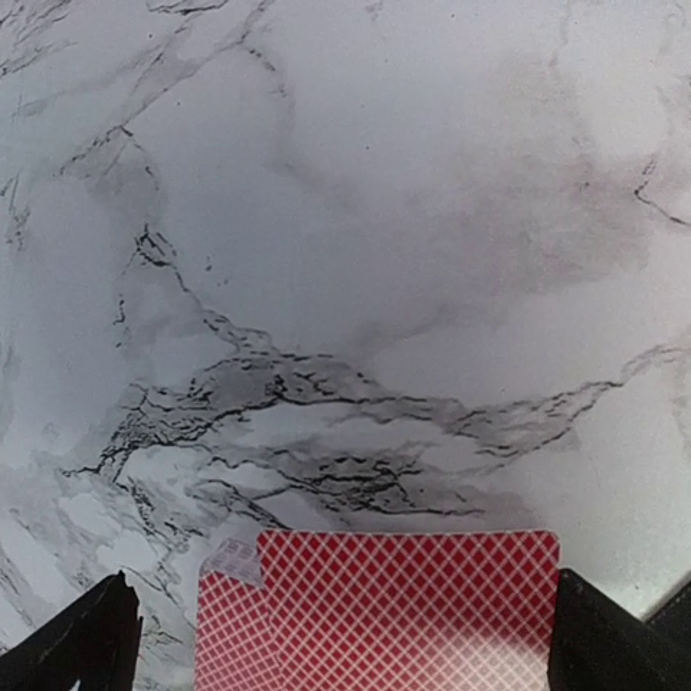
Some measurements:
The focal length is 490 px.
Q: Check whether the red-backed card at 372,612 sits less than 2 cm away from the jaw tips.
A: yes
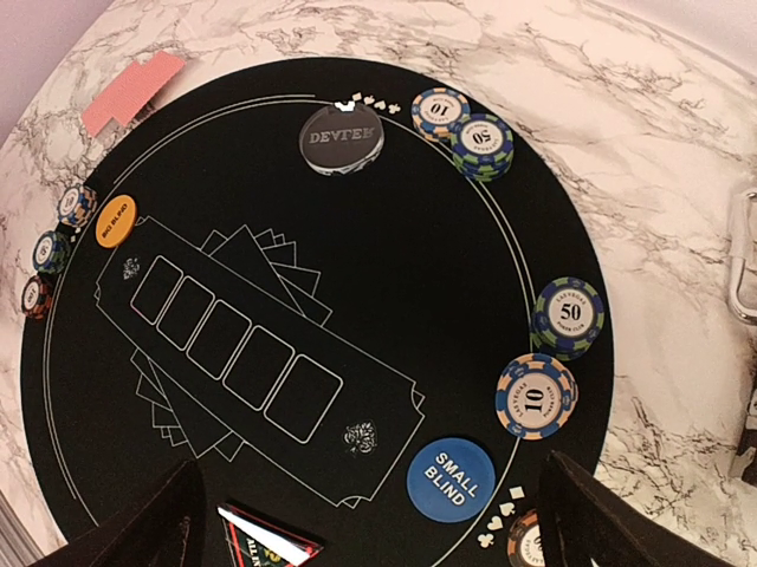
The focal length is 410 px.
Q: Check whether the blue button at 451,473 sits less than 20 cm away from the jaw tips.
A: yes
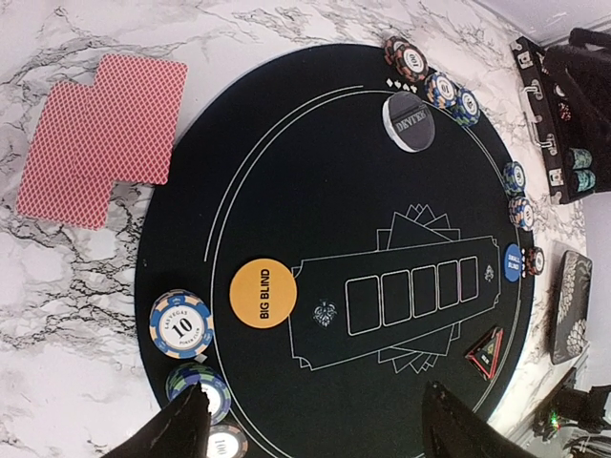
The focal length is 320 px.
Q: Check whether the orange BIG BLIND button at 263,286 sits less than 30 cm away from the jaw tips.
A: yes
